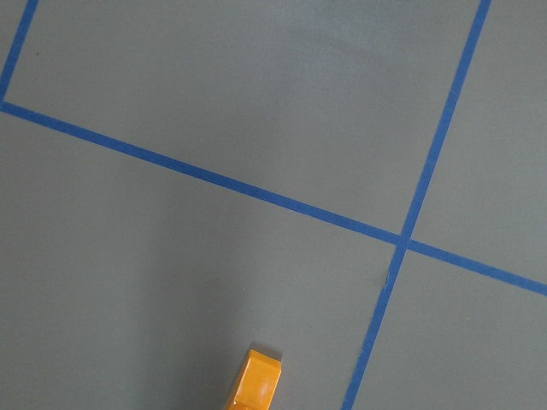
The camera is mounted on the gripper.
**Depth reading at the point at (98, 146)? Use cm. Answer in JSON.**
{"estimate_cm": 36.5}

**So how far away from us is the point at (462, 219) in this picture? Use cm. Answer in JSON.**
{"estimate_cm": 37.0}

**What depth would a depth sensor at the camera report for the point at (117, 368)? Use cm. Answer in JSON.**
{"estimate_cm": 36.6}

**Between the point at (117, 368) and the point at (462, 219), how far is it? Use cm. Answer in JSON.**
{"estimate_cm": 35.0}

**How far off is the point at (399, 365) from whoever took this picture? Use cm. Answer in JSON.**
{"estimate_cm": 37.0}

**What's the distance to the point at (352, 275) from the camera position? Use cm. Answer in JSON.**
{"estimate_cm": 36.9}

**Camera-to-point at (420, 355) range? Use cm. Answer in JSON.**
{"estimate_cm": 37.0}

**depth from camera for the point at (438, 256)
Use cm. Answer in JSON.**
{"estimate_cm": 37.0}

